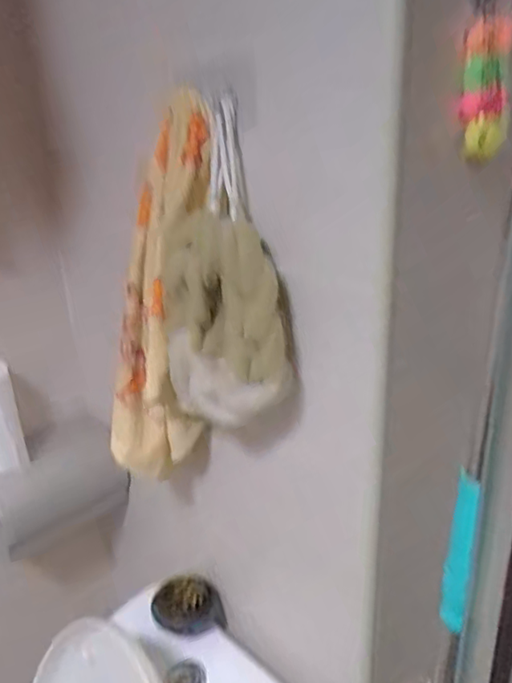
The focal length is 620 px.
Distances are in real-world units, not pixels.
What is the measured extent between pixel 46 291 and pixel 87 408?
0.204 m

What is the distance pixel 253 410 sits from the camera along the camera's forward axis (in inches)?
23.85

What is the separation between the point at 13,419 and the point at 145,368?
1.006 ft

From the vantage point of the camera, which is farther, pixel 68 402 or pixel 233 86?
pixel 68 402

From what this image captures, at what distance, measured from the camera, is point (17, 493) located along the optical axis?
3.086 feet

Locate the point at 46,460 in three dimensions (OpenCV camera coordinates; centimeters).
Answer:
(-33.8, 19.2, 100.2)

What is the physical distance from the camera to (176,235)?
62.0cm

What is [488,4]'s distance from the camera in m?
0.475

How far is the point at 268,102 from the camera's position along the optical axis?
574mm

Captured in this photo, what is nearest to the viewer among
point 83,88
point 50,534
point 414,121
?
point 414,121

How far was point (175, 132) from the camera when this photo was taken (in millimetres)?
599

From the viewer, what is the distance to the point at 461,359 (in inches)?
23.43

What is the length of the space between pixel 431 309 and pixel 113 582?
729 mm

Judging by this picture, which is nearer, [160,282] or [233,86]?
[233,86]

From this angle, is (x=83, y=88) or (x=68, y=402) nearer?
(x=83, y=88)

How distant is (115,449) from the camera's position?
2.412 ft

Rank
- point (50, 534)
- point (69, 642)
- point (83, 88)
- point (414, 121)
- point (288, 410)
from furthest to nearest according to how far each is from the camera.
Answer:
point (50, 534)
point (69, 642)
point (288, 410)
point (83, 88)
point (414, 121)

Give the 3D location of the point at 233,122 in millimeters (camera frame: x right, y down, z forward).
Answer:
(-20, -204, 581)

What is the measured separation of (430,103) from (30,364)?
2.912 feet

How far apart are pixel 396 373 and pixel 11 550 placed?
0.705 metres

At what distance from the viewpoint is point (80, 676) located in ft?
2.512

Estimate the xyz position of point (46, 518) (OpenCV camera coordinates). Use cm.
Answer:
(-32.8, 27.6, 97.0)

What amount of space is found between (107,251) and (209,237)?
41.7cm
